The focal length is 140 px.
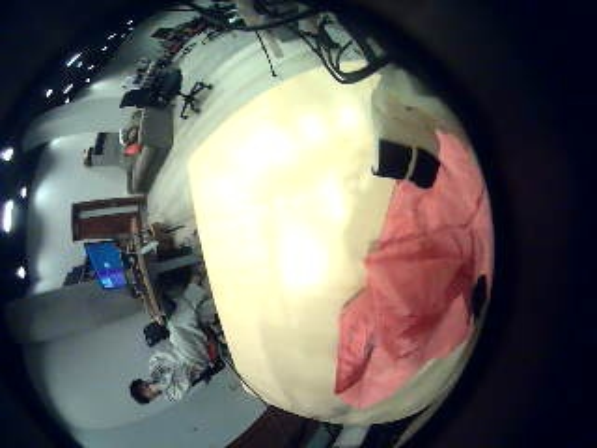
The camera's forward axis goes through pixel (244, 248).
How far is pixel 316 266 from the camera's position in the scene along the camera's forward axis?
0.17 metres

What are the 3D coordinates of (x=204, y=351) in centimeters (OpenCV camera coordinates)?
(-32.8, 86.0, 96.6)

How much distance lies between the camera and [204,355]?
3.150 feet

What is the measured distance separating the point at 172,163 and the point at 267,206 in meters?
2.64

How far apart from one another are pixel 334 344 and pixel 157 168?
145.28 inches

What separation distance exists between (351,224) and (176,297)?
6.708 ft

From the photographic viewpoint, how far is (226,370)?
157.6cm

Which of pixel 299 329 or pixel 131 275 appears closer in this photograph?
pixel 299 329

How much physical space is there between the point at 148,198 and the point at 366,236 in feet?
14.91

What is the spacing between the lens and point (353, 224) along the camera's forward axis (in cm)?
12.8

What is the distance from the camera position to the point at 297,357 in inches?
8.00

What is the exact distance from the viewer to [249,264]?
240 mm

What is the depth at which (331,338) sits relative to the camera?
0.527 ft

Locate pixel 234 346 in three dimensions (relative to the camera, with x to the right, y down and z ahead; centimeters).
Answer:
(-2.6, 26.6, 33.0)

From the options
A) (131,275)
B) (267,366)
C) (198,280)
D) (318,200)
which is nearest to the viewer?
(318,200)

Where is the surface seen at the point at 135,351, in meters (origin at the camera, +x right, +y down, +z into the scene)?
(-1.491, 1.424, 1.295)

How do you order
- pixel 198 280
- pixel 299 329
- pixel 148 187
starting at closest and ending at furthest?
pixel 299 329
pixel 198 280
pixel 148 187

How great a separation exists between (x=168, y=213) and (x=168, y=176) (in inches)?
27.37

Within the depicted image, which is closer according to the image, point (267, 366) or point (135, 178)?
point (267, 366)

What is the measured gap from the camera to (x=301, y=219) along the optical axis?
16.8 centimetres

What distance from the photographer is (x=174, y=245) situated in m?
2.38

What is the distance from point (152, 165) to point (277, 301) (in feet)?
11.44

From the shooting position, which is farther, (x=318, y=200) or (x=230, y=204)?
(x=230, y=204)
